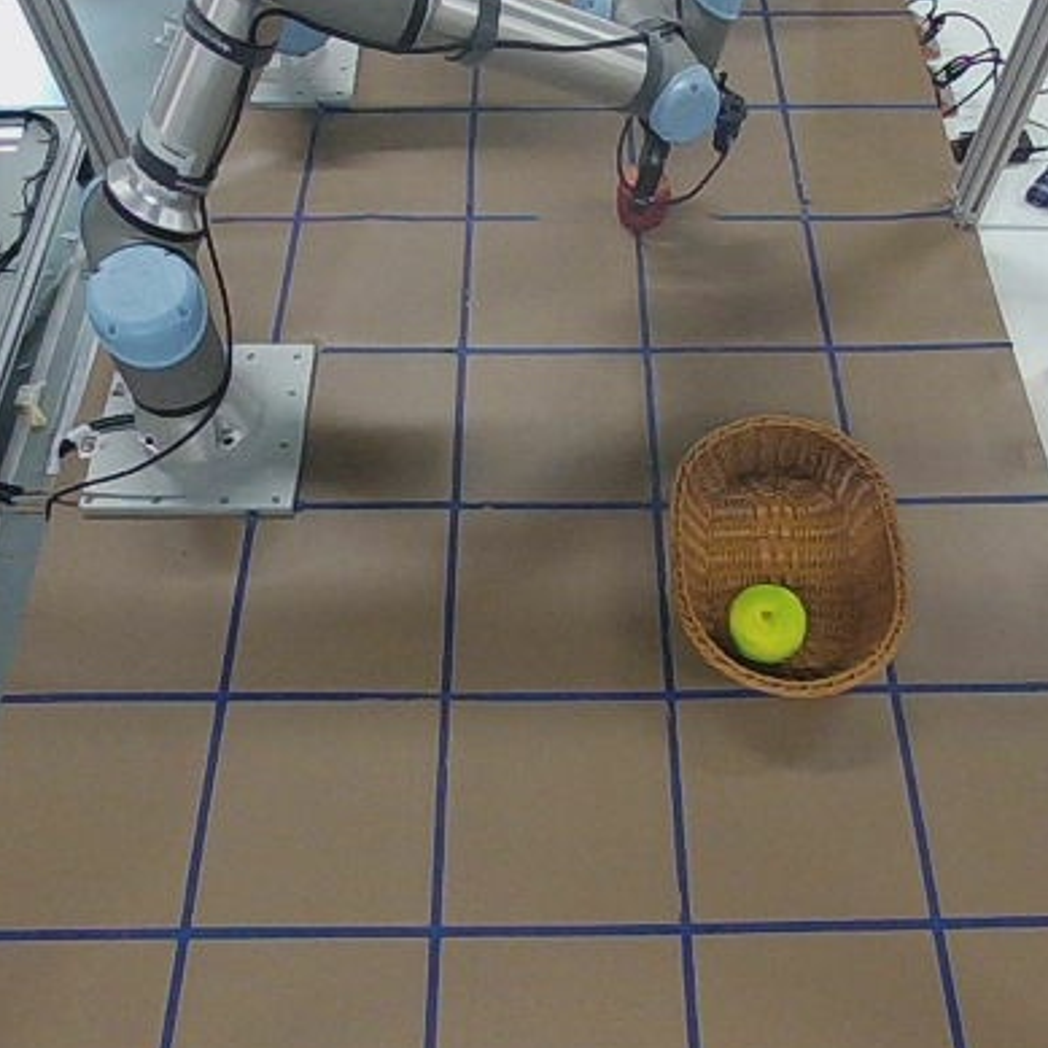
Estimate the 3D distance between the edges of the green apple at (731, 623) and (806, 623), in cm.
7.6
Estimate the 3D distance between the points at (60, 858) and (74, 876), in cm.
2.5
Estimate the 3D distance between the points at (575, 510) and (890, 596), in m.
0.367
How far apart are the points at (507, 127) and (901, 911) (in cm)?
120.8
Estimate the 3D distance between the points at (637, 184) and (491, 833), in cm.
85.7
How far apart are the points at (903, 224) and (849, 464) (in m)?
0.473
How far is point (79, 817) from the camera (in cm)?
100.0
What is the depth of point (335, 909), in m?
0.955
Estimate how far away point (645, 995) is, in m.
0.915
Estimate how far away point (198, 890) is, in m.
0.965
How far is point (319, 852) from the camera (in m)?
0.982
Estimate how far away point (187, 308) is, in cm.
103.1
